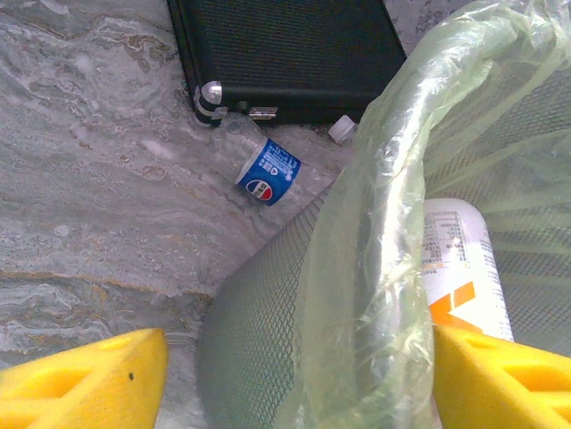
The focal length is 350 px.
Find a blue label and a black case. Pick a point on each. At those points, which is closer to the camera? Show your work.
Blue label: pixel (270, 176), depth: about 33.3 cm
Black case: pixel (277, 60), depth: about 36.9 cm
Compare the depths: 33.3 < 36.9
Closer to the camera: blue label
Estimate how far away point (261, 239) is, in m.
0.36
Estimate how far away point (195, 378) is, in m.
0.30
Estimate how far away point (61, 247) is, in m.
0.28
